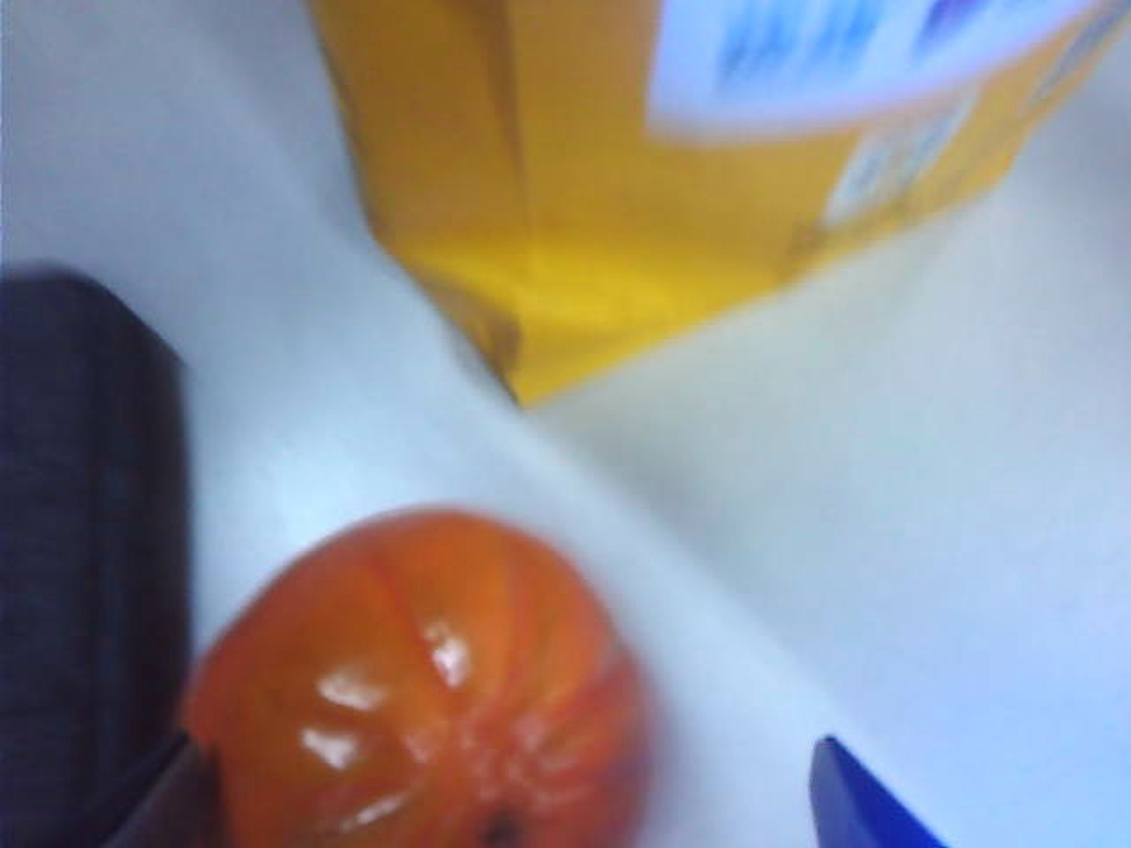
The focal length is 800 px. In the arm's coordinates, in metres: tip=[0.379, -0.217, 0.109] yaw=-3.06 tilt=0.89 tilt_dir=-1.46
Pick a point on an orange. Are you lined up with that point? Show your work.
Orange: pixel (416, 689)
Where the gripper would land if it went straight down: (517, 748)
Gap right in the image ≈ -0.014 m
Gap up in the image ≈ 0.007 m
Image right, in the arm's axes = (cos(yaw), sin(yaw)) = (cos(-3.06), sin(-3.06)) = (-0.997, -0.082)
Image up, in the arm's axes = (-sin(yaw), cos(yaw)) = (0.082, -0.997)
Move = gap right × image right + gap up × image up = -0.014 × (-0.997, -0.082) + 0.007 × (0.082, -0.997) = (0.015, -0.006) m
New position = tip + move = (0.379, -0.217) + (0.015, -0.006) = (0.394, -0.223) m
Distance to move = √(0.015² + (-0.006)²) = 0.016 m
Lined up (within 0.02 m)? 0.016 < 0.02, so yes
